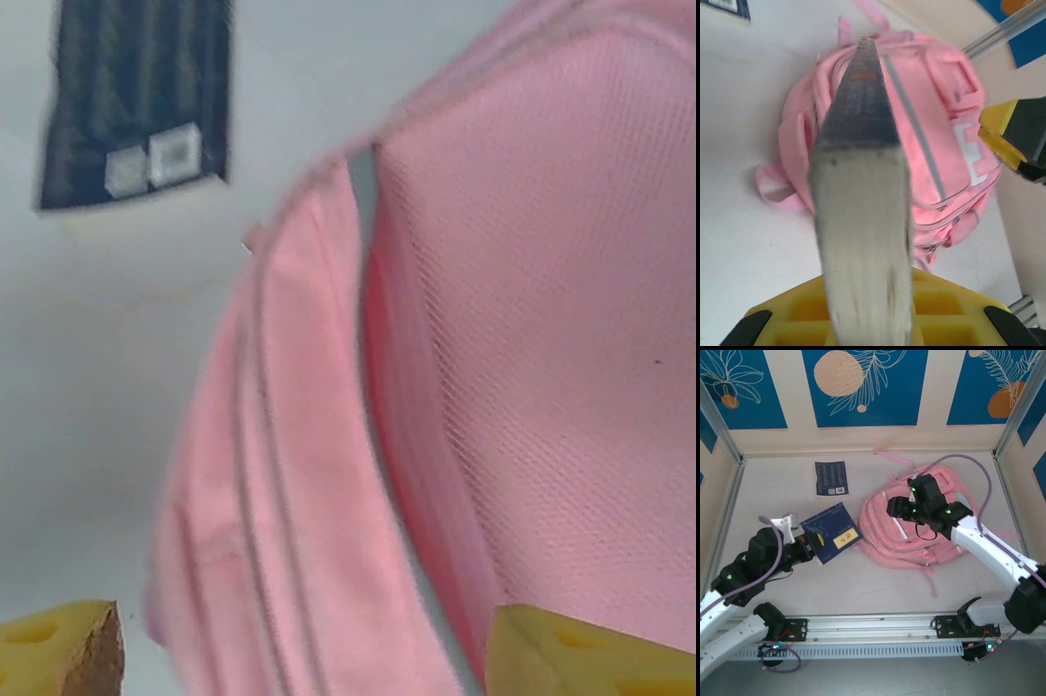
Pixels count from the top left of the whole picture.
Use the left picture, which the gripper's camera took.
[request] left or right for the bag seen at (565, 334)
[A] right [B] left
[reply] A
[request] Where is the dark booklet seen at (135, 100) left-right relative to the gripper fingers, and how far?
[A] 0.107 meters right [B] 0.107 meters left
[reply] B
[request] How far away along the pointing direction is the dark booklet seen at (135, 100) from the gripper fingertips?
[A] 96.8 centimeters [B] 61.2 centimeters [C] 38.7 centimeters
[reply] C
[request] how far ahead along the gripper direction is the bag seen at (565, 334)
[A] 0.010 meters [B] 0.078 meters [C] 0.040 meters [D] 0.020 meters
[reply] B
